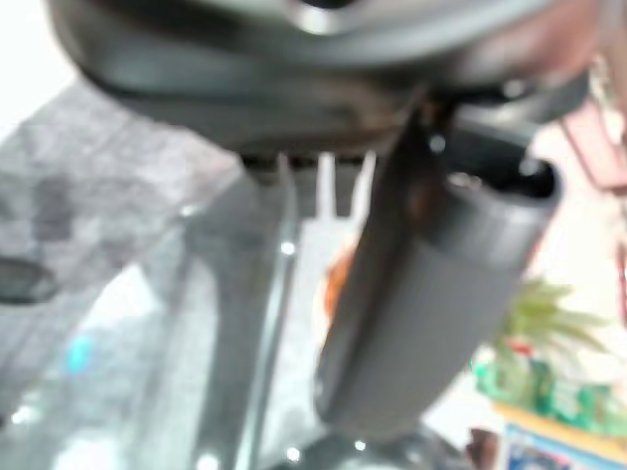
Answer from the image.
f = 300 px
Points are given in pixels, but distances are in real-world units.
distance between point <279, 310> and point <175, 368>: 96 mm.
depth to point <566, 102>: 49 mm.
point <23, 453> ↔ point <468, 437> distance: 537 mm.
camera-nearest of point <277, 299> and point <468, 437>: Point <277, 299>.
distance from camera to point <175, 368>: 236 mm.
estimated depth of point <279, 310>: 284 mm.
